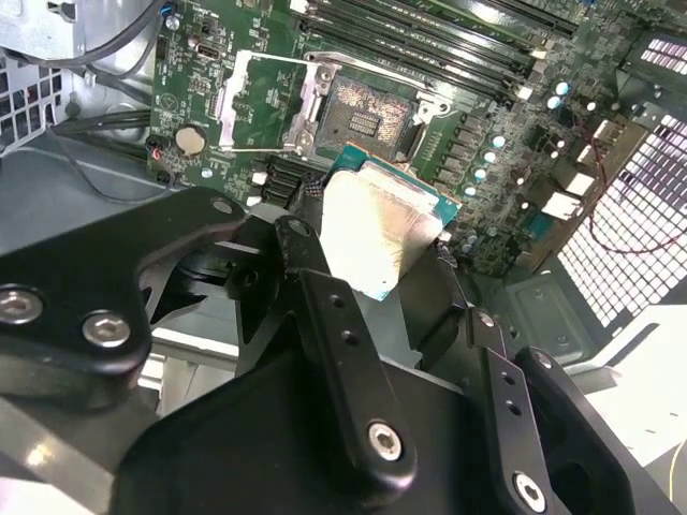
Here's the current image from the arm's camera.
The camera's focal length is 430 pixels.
> Which of point (184, 395) and the cpu at (377, 222) is at the front, depth-wise?
the cpu at (377, 222)
> What's the additional depth of point (292, 161) compared with point (107, 279)?
244 millimetres
> depth from camera for point (423, 59)
269 millimetres
> How far apart are the cpu at (377, 222) and point (184, 395) in real space, point to point?
333 millimetres
> Looking at this photo, what's the depth of point (45, 72)?
269 millimetres
> Q: distance between point (452, 136) and point (45, 72)?
271 millimetres
